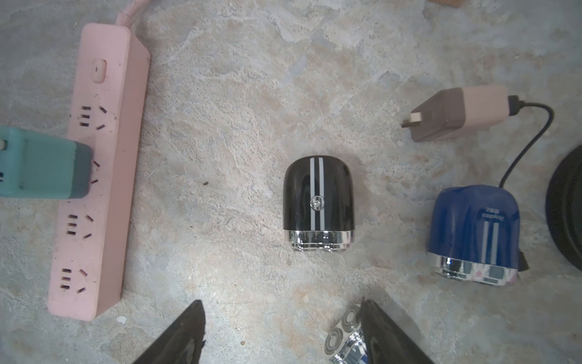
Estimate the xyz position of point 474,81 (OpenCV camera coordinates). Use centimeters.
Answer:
(17.2, -9.3, 18.2)

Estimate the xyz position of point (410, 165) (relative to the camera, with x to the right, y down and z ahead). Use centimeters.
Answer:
(11.6, -2.3, 18.3)

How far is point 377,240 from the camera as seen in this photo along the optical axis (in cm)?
18.4

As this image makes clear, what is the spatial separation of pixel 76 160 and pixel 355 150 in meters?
0.227

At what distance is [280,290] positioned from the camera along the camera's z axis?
0.615 feet

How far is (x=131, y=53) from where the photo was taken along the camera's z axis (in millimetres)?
173

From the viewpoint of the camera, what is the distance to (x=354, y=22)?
18.9cm

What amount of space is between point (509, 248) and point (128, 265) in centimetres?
31.6

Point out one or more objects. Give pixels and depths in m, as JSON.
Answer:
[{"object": "black shaver", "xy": [318, 202], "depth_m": 0.152}, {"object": "brown plug", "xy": [453, 115], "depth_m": 0.141}]

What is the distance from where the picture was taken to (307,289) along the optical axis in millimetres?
186

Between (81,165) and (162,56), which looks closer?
(81,165)

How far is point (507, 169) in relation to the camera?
17.9 centimetres

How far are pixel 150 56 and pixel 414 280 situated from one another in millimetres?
316

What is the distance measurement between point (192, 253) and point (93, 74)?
0.536ft

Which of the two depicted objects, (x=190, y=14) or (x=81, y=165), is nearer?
(x=81, y=165)

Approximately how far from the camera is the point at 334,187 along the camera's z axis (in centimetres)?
15.2

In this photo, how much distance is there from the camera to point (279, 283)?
0.616 ft
